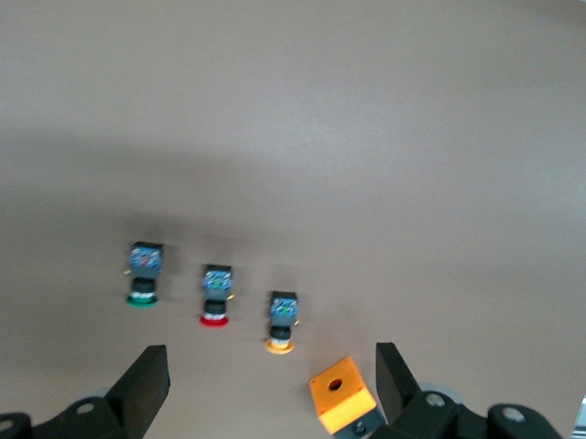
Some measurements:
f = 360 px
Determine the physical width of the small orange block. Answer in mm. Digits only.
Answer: 74
